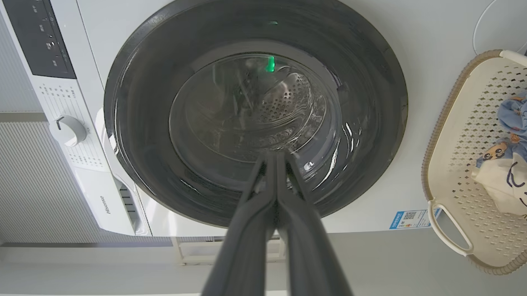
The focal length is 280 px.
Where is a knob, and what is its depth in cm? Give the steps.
Location: (66, 129)
Endpoints: (58, 118), (78, 143)
Apparent size = √((78 − 58)² + (143 − 118)²) = 32 px
Actual size ≈ 5.1 cm
Distance from the camera = focal length × actual size ÷ apparent size = 280 × 5.1 ÷ 32 = 44.6 cm
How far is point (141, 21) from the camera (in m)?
0.366
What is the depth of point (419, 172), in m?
0.534
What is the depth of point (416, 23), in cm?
38.2
